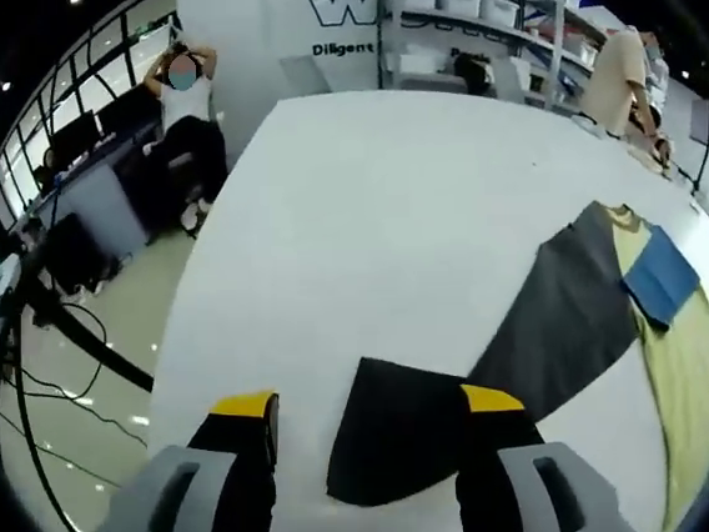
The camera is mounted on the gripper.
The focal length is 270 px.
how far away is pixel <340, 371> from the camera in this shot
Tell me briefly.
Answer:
Close to 0.155 m.
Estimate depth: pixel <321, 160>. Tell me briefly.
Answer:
Roughly 0.353 m from the viewpoint.
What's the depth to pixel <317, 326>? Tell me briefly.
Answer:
Around 0.178 m.
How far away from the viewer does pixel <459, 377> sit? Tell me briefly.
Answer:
Roughly 0.142 m.
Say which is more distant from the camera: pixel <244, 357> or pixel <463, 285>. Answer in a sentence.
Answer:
That's pixel <463, 285>.
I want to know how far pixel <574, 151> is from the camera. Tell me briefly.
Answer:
Somewhere near 0.434 m.
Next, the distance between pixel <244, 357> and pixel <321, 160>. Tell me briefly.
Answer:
Somewhere around 0.285 m.
